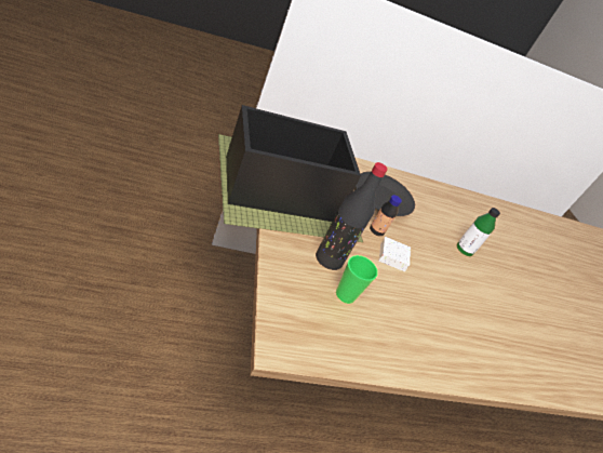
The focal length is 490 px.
- Check which of the cup at (352, 282) and the spot at pixel (11, 400) is farther from the camera. Use a full sentence.
- For the cup at (352, 282) versus the spot at pixel (11, 400), the deeper object is the spot at pixel (11, 400).
- is the camera less than 2.1 m away from the bottle at (478, 232)
- Yep
- the depth at the spot at pixel (364, 268)? Use a full sentence.
- From where the picture was taken, the spot at pixel (364, 268) is about 1.14 m away.
- What distance is the spot at pixel (499, 288) from the camera at? Use a full sentence.
- The estimated depth of the spot at pixel (499, 288) from the camera is 1.39 m.
- Depth-wise, how much farther is the spot at pixel (22, 264) than the spot at pixel (380, 216)? Use a full sentence.
- Behind the spot at pixel (380, 216), at a greater camera distance, sits the spot at pixel (22, 264), by 0.52 m.
- Estimate how far the cup at (352, 282) lies from the bottle at (478, 232) in the physical scene. Use a full sentence.
- The bottle at (478, 232) and the cup at (352, 282) sit about 0.51 m from each other.
- At what distance from the camera does the spot at pixel (405, 189) appear? Use a full sentence.
- Measured from the camera, the spot at pixel (405, 189) is 1.56 m away.
- Estimate how far from the lens the spot at pixel (333, 229) is. Use a full sentence.
- Looking through the camera, the spot at pixel (333, 229) is about 1.15 m away.
